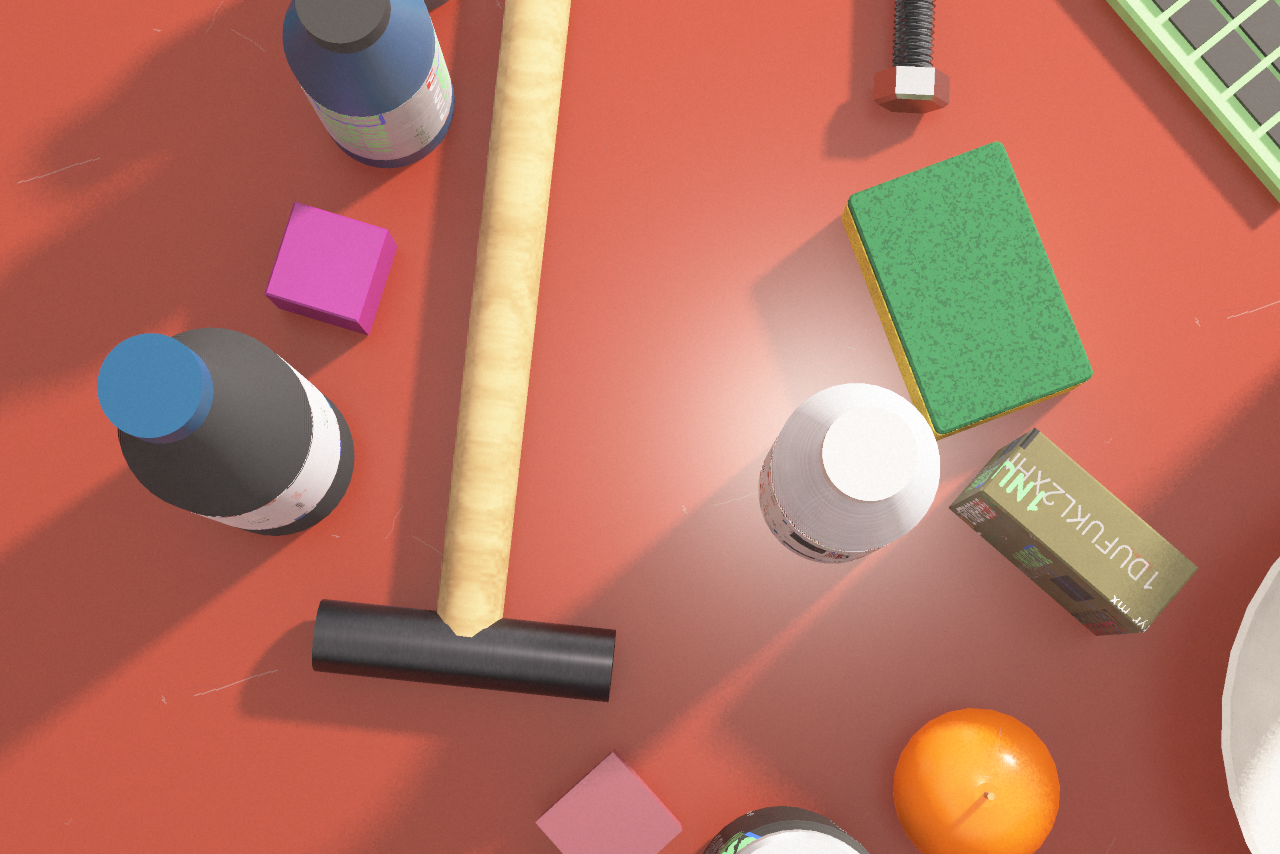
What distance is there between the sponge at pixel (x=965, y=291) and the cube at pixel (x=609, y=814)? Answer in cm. approximately 23.1 cm
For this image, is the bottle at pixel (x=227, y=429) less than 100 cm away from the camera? yep
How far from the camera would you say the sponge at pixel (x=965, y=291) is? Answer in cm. approximately 87.5 cm
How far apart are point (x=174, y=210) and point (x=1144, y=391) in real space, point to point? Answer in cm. approximately 37.8 cm
